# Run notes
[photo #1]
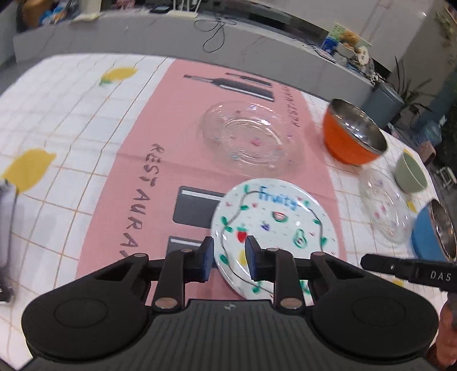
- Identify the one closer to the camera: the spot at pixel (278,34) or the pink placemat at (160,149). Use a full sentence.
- Between the spot at pixel (278,34) and the pink placemat at (160,149), the one closer to the camera is the pink placemat at (160,149).
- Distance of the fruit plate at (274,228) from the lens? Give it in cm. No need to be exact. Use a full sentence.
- The picture puts the fruit plate at (274,228) at a depth of 22 cm.
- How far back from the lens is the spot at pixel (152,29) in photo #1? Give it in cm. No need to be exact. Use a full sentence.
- The distance between the lens and the spot at pixel (152,29) in photo #1 is 103 cm.
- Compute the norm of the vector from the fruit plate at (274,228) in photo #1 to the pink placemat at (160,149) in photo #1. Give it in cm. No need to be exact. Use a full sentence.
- The fruit plate at (274,228) in photo #1 and the pink placemat at (160,149) in photo #1 are 17 cm apart.
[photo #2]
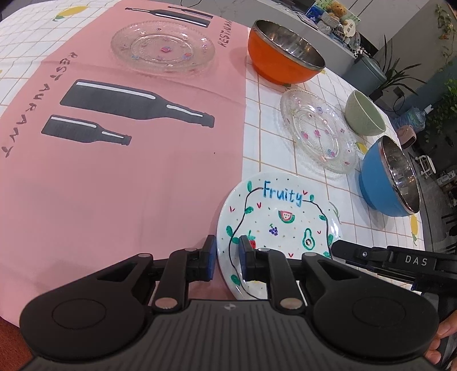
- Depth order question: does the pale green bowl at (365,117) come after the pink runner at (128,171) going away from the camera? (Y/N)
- Y
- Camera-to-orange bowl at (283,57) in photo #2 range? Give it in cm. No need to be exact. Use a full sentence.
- The depth of the orange bowl at (283,57) in photo #2 is 24 cm.
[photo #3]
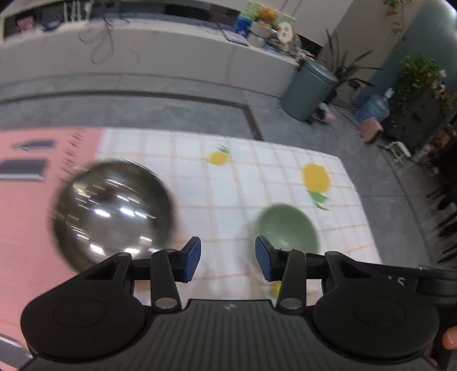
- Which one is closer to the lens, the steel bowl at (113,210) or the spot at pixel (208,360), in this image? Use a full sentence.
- The nearer to the camera, of the steel bowl at (113,210) and the spot at pixel (208,360), is the spot at pixel (208,360).
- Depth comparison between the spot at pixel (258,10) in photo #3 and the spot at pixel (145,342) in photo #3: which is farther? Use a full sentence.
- Between the spot at pixel (258,10) in photo #3 and the spot at pixel (145,342) in photo #3, the greater distance from the camera belongs to the spot at pixel (258,10) in photo #3.
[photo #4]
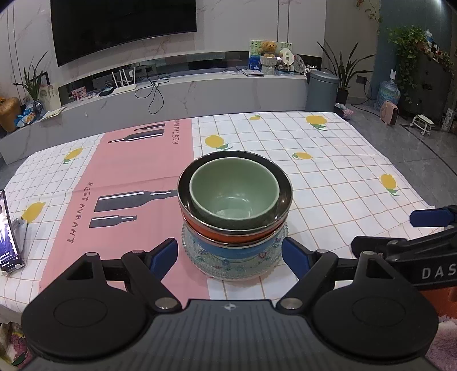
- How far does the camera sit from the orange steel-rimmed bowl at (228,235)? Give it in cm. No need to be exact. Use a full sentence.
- The z-distance from the camera to the orange steel-rimmed bowl at (228,235) is 20 cm.
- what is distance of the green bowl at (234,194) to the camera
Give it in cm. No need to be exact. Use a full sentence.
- From the lens, the green bowl at (234,194) is about 27 cm away.
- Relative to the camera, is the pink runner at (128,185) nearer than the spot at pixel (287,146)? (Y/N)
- Y
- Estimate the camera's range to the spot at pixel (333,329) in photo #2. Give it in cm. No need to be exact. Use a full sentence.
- The range from the camera to the spot at pixel (333,329) in photo #2 is 4 cm.
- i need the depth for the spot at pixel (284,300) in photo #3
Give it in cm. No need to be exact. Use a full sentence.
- The camera is separated from the spot at pixel (284,300) in photo #3 by 6 cm.
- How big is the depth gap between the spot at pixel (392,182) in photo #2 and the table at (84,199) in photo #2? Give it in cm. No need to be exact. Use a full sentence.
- The depth gap between the table at (84,199) in photo #2 and the farther spot at pixel (392,182) in photo #2 is 7 cm.
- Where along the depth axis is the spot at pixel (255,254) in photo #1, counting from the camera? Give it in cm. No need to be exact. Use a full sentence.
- The distance from the camera to the spot at pixel (255,254) in photo #1 is 11 cm.
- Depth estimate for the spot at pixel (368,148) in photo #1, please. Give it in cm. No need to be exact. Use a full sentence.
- The distance between the lens and the spot at pixel (368,148) in photo #1 is 27 cm.
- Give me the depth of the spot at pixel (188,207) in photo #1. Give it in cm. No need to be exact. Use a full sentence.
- The spot at pixel (188,207) in photo #1 sits 22 cm from the camera.
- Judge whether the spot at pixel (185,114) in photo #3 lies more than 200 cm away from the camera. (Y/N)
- N
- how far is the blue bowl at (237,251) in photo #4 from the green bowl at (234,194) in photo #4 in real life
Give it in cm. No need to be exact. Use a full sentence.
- The direct distance between the green bowl at (234,194) in photo #4 and the blue bowl at (237,251) in photo #4 works out to 8 cm.
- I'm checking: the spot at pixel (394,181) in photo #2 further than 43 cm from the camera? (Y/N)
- N
